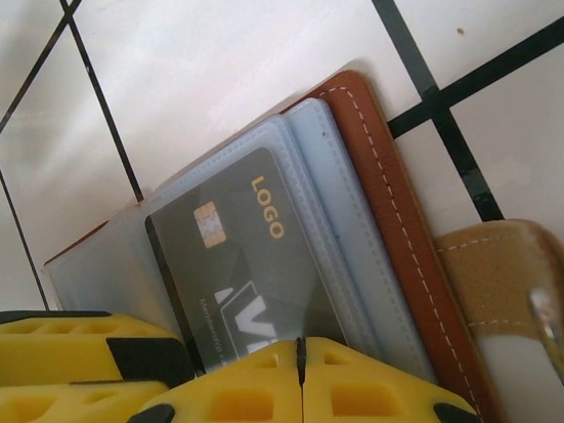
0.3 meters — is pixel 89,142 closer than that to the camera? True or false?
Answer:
true
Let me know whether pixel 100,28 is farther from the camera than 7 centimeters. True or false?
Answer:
true
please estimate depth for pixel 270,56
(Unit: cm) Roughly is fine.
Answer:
10 centimeters
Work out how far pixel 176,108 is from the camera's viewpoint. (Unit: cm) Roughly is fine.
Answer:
12 centimeters
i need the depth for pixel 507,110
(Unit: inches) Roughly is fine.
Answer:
3 inches
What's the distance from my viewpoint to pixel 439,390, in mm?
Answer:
65 millimeters
